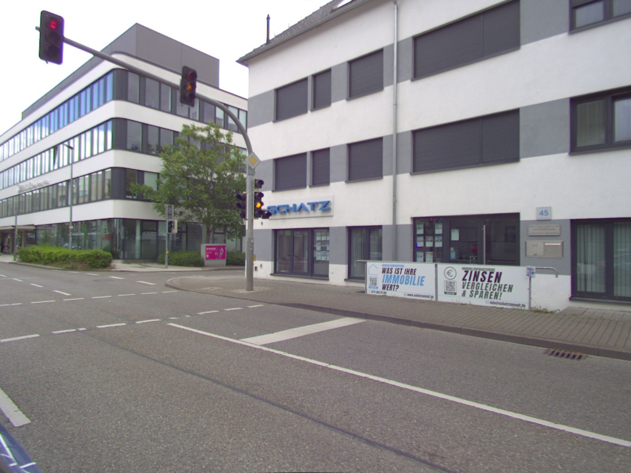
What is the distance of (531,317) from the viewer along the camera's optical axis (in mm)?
8359

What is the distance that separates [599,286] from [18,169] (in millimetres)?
57618

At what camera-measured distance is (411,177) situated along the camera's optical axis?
11.7 m

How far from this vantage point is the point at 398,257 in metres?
11.9

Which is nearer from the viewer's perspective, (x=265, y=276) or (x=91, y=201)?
(x=265, y=276)

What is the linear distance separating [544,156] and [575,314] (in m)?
3.61

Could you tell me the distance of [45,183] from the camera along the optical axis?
3915cm

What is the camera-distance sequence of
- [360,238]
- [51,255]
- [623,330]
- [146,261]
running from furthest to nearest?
1. [146,261]
2. [51,255]
3. [360,238]
4. [623,330]

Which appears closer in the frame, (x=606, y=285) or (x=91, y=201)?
(x=606, y=285)

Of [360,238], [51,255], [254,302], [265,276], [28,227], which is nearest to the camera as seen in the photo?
[254,302]

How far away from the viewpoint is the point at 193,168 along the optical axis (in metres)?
28.0

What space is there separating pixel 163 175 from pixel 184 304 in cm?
2347

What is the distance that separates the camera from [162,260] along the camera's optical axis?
3072cm

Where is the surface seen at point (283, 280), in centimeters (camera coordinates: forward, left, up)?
(1527, 125, -167)

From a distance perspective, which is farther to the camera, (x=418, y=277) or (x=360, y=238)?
(x=360, y=238)

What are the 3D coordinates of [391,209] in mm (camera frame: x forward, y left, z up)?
(12065, -2327, 790)

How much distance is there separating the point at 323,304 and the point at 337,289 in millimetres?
3008

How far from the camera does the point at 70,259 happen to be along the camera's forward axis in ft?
81.1

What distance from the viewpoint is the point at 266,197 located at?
51.7 ft

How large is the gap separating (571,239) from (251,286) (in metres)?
10.6

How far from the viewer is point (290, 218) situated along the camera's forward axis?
1487 cm

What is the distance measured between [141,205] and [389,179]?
24147 millimetres

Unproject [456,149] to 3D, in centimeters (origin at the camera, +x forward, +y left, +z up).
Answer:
(1097, -391, 233)
